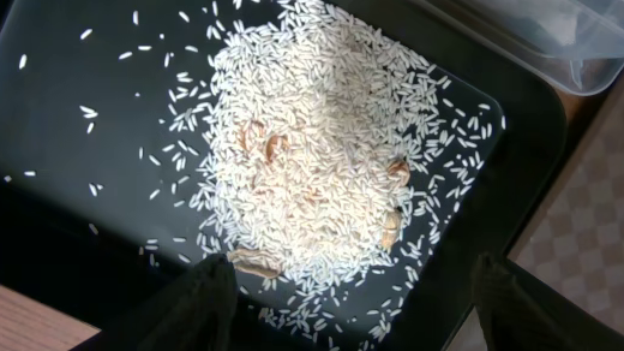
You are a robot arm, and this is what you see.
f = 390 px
The black tray seen at (x=13, y=122) is positioned to the gripper's left.
The remaining forward travel before the fingers are even with the black tray seen at (x=13, y=122) is 11 centimeters.
